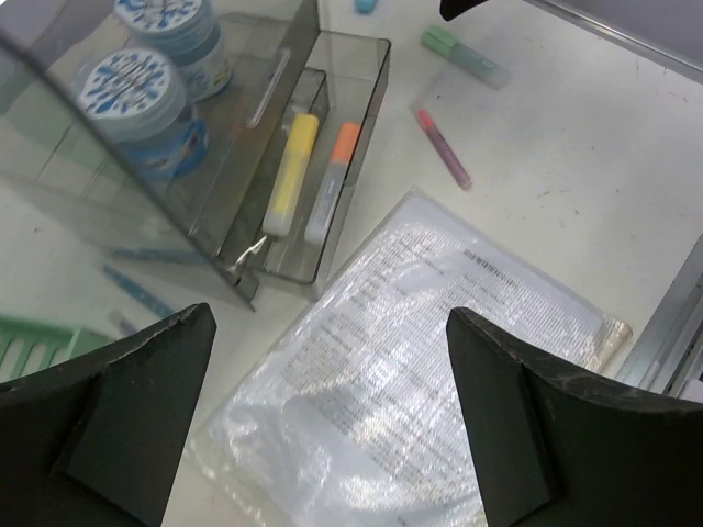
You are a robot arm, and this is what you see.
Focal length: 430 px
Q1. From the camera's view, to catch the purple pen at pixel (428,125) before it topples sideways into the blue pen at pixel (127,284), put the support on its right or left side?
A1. Left

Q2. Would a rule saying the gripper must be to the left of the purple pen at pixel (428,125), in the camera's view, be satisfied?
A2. Yes

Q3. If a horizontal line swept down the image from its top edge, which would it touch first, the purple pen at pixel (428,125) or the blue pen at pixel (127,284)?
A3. The purple pen

